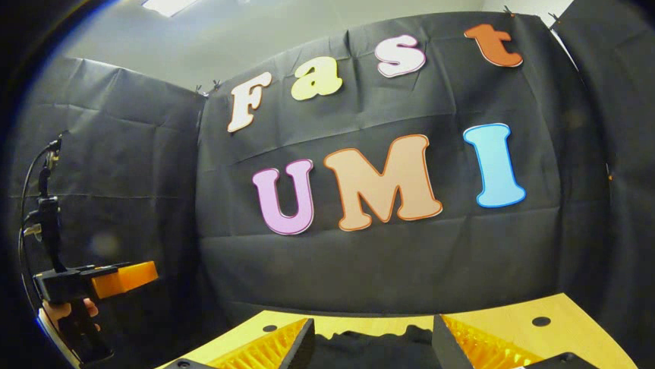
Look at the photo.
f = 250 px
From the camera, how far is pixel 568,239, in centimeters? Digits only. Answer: 46.3
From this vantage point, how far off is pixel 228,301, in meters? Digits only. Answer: 1.022
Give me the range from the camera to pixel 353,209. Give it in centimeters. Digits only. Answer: 80.6
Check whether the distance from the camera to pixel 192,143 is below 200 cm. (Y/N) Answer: Y
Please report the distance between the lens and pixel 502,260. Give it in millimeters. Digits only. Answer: 560
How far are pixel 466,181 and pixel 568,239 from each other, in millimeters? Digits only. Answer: 396
